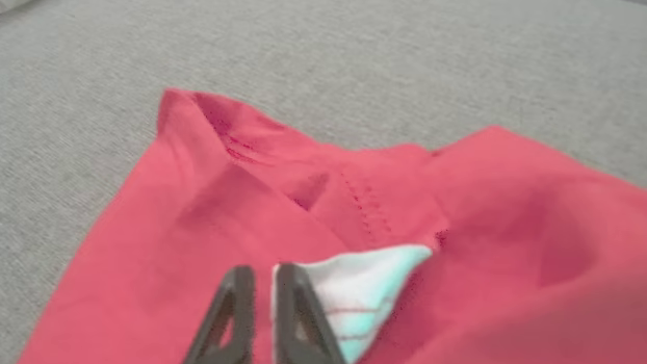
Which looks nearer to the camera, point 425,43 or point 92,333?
point 92,333

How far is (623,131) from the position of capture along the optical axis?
0.640 feet

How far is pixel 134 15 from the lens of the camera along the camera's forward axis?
0.301 m

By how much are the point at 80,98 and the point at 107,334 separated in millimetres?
154

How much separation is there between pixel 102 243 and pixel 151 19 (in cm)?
18.6

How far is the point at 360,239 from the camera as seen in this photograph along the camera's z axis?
11.7 cm

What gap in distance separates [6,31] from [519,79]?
0.295m

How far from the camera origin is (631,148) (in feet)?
0.617

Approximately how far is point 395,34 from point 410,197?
0.496 feet

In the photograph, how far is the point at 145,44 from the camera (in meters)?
0.273

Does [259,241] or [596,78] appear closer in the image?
[259,241]

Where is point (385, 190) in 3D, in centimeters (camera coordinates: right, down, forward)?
(1.4, 0.2, 12.5)

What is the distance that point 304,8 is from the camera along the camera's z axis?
0.283 metres

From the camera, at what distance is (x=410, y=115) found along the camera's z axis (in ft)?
0.685

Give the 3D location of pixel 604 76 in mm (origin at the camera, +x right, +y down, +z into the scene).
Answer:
(110, -41, 222)

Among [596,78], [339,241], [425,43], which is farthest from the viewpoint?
[425,43]

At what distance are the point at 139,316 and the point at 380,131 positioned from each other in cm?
11.6

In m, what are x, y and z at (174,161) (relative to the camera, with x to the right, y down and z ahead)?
(-0.048, -0.007, 0.161)

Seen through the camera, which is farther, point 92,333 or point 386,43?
point 386,43

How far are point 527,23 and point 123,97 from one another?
19.3cm

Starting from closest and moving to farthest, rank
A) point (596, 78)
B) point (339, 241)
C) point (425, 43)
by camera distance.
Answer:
point (339, 241)
point (596, 78)
point (425, 43)

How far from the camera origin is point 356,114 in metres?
0.212

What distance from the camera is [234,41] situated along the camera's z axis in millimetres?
264
